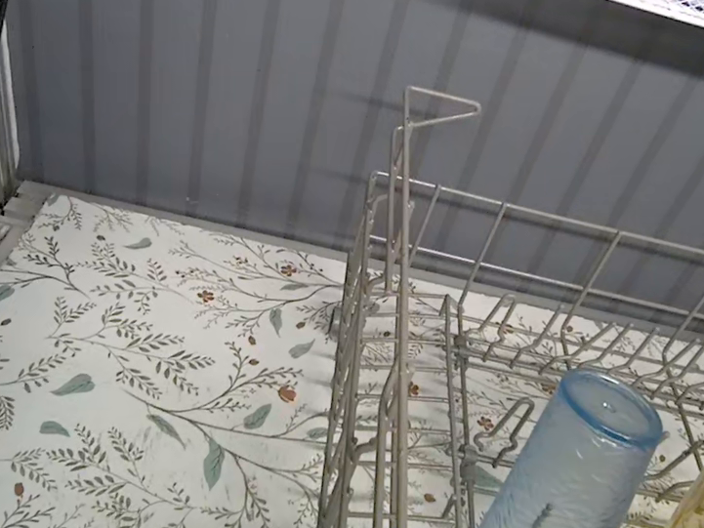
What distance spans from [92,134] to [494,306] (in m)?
0.46

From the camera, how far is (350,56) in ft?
2.01

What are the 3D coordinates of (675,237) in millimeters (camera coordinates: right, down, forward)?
(357, -29, 721)

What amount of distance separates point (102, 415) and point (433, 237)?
1.264 ft

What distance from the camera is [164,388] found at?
56.0 cm

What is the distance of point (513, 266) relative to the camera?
76.0 centimetres

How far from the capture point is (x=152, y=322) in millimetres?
603

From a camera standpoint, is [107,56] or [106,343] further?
[107,56]

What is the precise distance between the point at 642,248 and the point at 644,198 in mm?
65

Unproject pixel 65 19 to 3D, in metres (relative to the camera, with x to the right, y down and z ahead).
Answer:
(-0.269, -0.217, 0.607)

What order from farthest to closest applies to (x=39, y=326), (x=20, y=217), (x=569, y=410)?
(x=20, y=217)
(x=39, y=326)
(x=569, y=410)

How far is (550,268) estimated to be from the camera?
760 mm

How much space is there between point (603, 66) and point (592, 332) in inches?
10.83

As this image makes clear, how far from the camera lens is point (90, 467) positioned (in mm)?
501

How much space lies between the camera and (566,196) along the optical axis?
0.70m

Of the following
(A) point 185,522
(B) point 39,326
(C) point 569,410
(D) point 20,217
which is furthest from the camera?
(D) point 20,217

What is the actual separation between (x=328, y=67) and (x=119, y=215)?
0.866 feet

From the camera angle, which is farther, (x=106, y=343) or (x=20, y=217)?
(x=20, y=217)

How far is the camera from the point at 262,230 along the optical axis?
0.75m

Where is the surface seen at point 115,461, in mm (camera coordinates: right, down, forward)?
(-178, 138, 508)

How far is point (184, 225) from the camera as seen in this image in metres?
0.70

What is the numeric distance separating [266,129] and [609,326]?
405 millimetres

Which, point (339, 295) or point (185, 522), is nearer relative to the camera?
point (185, 522)
